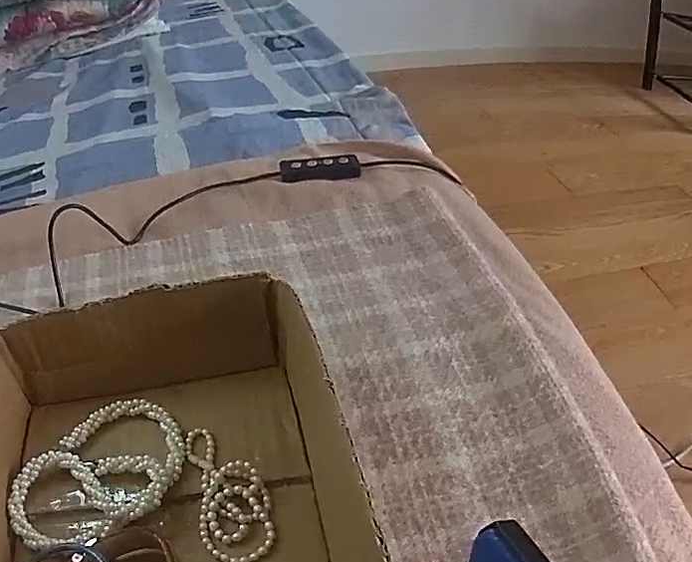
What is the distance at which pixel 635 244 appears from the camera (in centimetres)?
103.6

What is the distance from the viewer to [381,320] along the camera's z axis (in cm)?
38.5

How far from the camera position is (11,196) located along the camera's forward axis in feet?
1.894

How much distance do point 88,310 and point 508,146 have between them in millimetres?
1174

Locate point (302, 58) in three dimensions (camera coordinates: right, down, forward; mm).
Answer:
(-54, -332, 876)

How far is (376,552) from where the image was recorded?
20.2cm

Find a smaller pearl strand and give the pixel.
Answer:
(236,512)

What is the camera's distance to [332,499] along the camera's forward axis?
257 millimetres

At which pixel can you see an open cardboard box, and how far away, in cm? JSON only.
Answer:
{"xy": [345, 441], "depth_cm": 24.2}

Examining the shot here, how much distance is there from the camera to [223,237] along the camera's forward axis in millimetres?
461

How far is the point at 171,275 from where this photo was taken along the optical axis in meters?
0.427

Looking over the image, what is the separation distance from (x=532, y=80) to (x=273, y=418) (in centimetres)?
160.3

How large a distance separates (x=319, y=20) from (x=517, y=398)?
1470 millimetres

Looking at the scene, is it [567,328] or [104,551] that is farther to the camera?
[567,328]

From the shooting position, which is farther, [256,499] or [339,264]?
[339,264]

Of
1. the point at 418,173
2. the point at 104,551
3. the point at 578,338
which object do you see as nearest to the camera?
the point at 104,551

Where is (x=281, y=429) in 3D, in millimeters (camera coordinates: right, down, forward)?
(-33, 77, 312)

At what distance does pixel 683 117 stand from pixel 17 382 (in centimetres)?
175.7

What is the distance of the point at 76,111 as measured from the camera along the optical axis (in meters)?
0.762

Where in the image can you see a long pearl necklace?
(98, 475)
